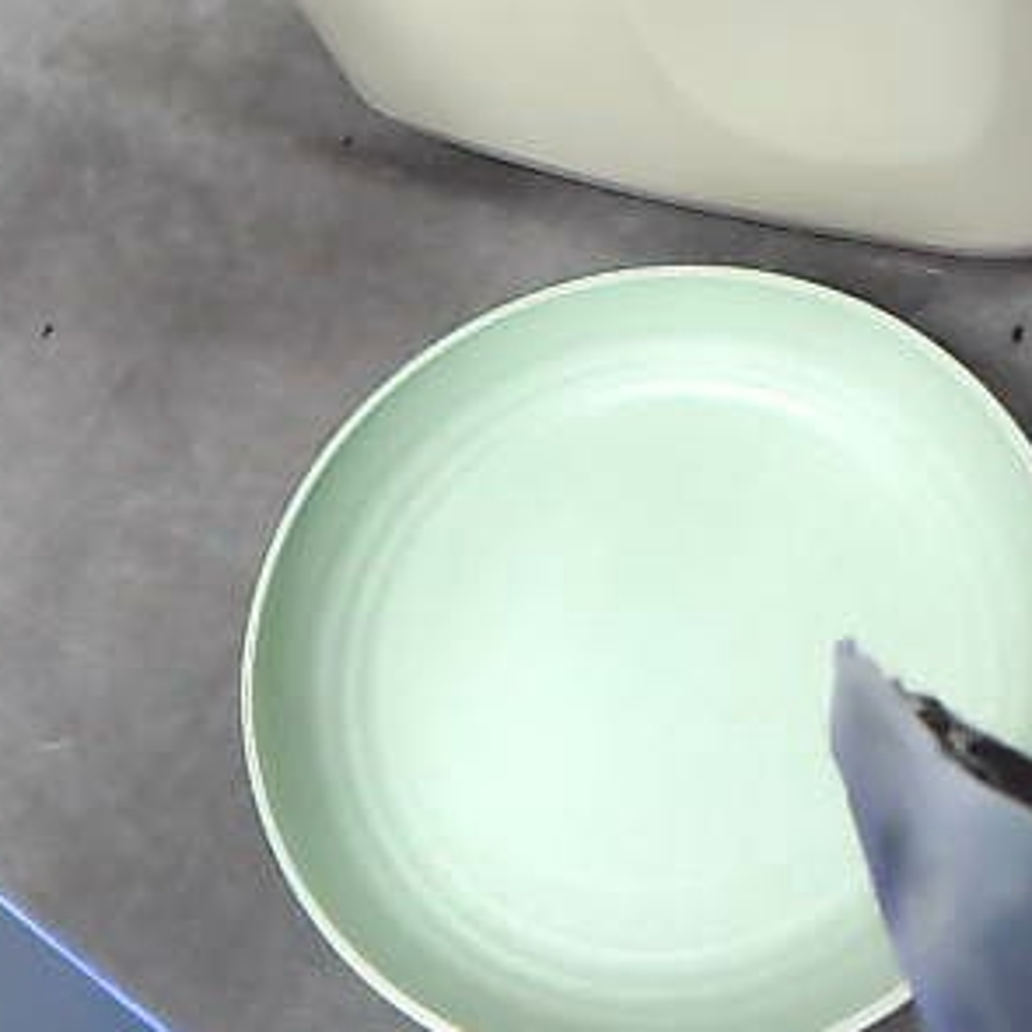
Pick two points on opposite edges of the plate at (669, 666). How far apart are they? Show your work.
True size ≈ 20.3 cm
Edges: (403, 1013), (905, 327)
Size in pixels = sqrt((905 - 403)^2 + (1013 - 327)^2) = 850 px
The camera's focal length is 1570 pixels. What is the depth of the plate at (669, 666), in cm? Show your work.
Depth = focal length * true size / size in pixels = 1570 * 20.3 / 850 = 37.5 cm
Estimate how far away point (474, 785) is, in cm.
39.2
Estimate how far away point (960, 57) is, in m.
0.325
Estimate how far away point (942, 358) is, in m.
0.375
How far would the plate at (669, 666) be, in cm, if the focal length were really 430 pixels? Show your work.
Depth = focal length * true size / size in pixels = 430 * 20.3 / 850 = 10.3 cm
